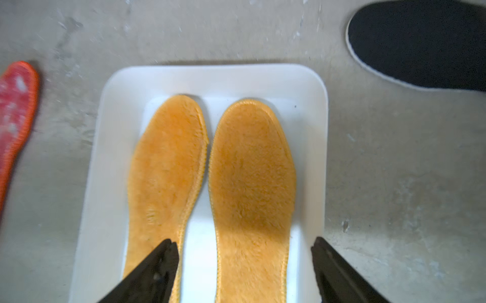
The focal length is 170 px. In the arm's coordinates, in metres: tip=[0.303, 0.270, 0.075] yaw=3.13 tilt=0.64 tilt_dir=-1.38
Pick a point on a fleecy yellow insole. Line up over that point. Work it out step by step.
Fleecy yellow insole: pixel (252, 169)
Spot straight below the gripper: (252, 224)
Offset right in the picture ≈ 0.001 m
Offset up in the picture ≈ 0.043 m
Picture right, in the arm's axes = (cos(yaw), sin(yaw)) = (cos(3.13), sin(3.13)) = (-1.000, 0.012)
Picture up, in the arm's axes = (-sin(yaw), cos(yaw)) = (-0.012, -1.000)
Move = offset right × picture right + offset up × picture up = 0.001 × (-1.000, 0.012) + 0.043 × (-0.012, -1.000) = (-0.002, -0.043) m
Goal = tip + move = (0.303, 0.270) + (-0.002, -0.043) = (0.301, 0.227) m
Length of the move = √((-0.002)² + (-0.043)²) = 0.043 m
Lined up to begin with (within 0.02 m)? 0.043 ≥ 0.02, so no
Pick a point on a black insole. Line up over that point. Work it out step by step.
Black insole: pixel (419, 40)
Spot straight below the gripper: (252, 224)
Offset right in the picture ≈ 0.148 m
Offset up in the picture ≈ 0.149 m
Picture right, in the arm's axes = (cos(yaw), sin(yaw)) = (cos(3.13), sin(3.13)) = (-1.000, 0.012)
Picture up, in the arm's axes = (-sin(yaw), cos(yaw)) = (-0.012, -1.000)
Move = offset right × picture right + offset up × picture up = 0.148 × (-1.000, 0.012) + 0.149 × (-0.012, -1.000) = (-0.150, -0.147) m
Goal = tip + move = (0.303, 0.270) + (-0.150, -0.147) = (0.153, 0.123) m
Length of the move = √((-0.150)² + (-0.147)²) = 0.210 m
Lined up to begin with (within 0.02 m)? 0.210 ≥ 0.02, so no
